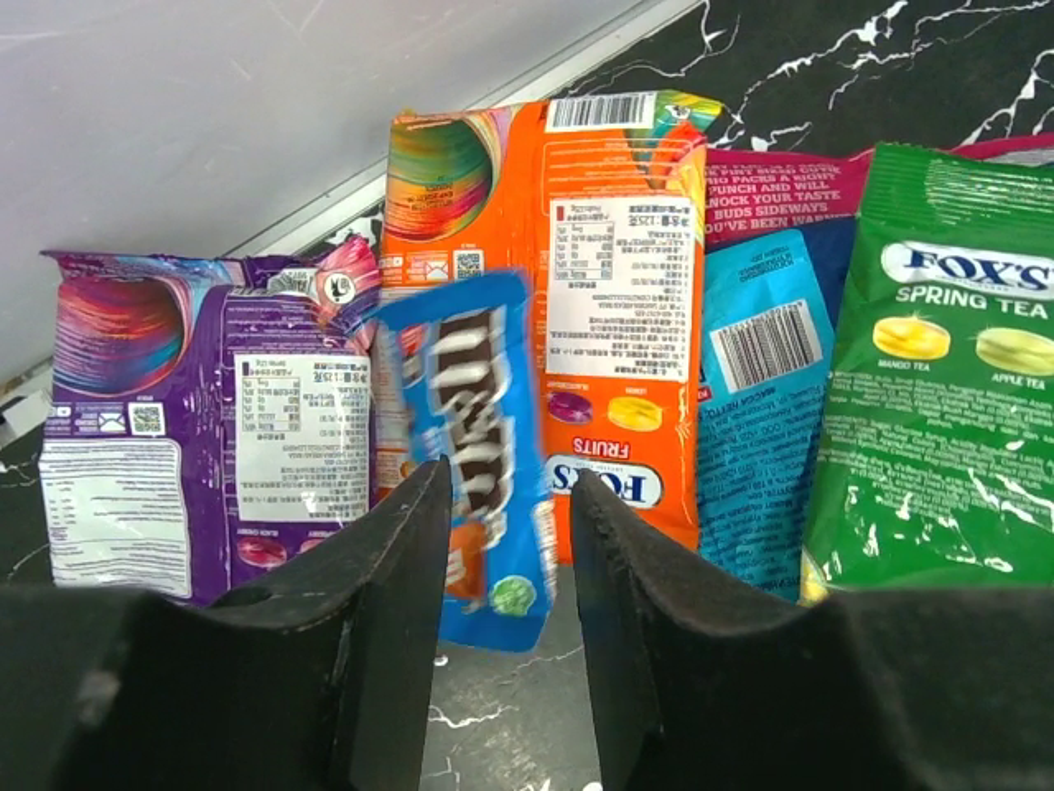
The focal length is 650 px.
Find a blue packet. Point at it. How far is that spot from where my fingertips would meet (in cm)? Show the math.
Where the fingertips would meet: pixel (507, 482), depth ≈ 14.9 cm
Blue packet: pixel (466, 366), depth ≈ 20.4 cm
Forward = object depth − fingertip depth = 20.4 − 14.9 = 5.5 cm
Right of the fingertips ≈ -1.3 cm
Down from the fingertips ≈ -2.9 cm
Total distance = √(forward² + right² + down²) = √(5.5² + (-1.3)² + (-2.9)²) = 6.4 cm
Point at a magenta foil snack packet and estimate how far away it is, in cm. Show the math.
Pixel: (206, 454)
Edge pixels: (52, 412), (371, 424)
Apparent size = √((371 − 52)² + (424 − 412)²) = 319 px
Physical size ≈ 11.2 cm
Distance from the camera = focal length × physical size ÷ apparent size = 650 × 11.2 ÷ 319 = 22.8 cm
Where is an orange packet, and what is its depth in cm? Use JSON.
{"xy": [577, 193], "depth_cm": 21.7}
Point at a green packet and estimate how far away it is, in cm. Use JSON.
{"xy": [934, 462], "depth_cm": 15.8}
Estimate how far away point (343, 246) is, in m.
0.24
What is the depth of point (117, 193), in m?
0.23
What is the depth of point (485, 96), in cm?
29.8
